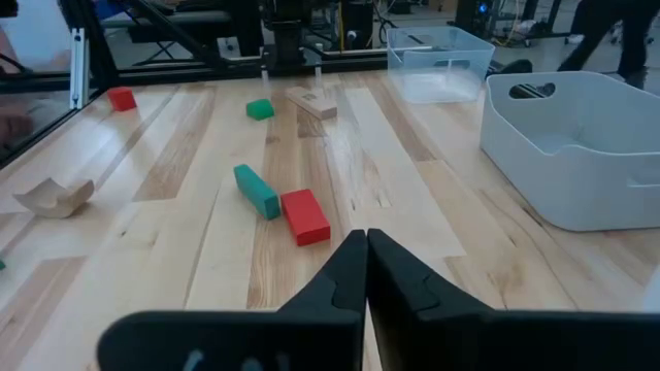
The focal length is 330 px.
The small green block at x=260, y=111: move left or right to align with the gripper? Right
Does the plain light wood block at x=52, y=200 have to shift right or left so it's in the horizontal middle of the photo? Right
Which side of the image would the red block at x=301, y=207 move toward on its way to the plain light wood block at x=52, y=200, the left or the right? Left
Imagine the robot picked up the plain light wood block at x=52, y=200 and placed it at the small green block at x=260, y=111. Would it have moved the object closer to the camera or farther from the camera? Farther
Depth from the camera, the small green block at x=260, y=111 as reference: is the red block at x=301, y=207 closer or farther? Closer
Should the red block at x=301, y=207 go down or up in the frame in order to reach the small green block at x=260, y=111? Up
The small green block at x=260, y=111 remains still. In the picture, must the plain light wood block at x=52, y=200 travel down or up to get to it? Up
